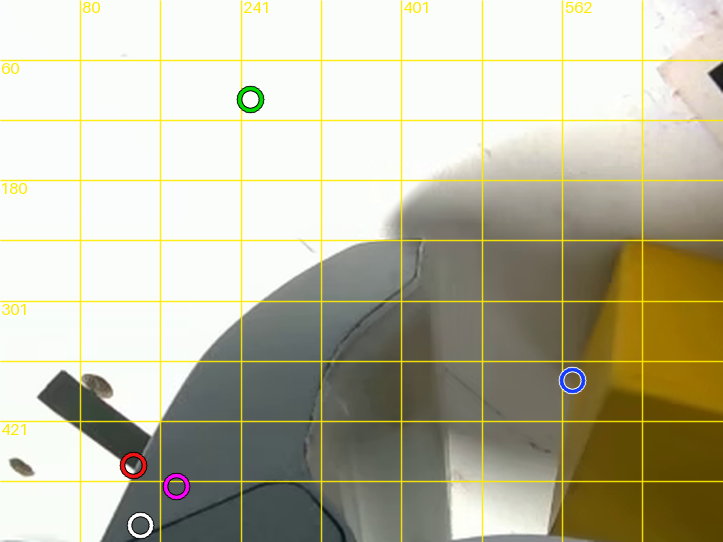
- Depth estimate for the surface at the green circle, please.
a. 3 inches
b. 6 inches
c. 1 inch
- b. 6 inches
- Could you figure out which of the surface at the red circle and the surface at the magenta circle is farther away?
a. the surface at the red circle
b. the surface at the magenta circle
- a. the surface at the red circle
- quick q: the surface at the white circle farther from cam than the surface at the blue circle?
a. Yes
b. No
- b. No
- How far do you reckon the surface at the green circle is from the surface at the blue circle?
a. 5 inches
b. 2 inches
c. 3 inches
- c. 3 inches
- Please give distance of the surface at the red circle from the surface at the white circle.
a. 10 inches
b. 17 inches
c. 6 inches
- c. 6 inches
